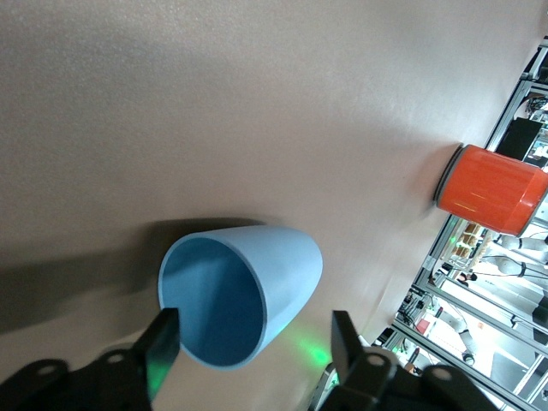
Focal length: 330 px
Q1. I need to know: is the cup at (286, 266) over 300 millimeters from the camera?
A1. no

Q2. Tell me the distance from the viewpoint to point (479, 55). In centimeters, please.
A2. Roughly 60.1 centimeters from the viewpoint.

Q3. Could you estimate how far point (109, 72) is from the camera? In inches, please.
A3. It's 5.3 inches away.

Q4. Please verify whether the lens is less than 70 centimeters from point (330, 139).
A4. yes

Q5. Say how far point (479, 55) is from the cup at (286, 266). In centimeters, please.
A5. Roughly 63.0 centimeters.

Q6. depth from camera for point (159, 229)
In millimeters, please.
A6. The depth is 192 millimeters.

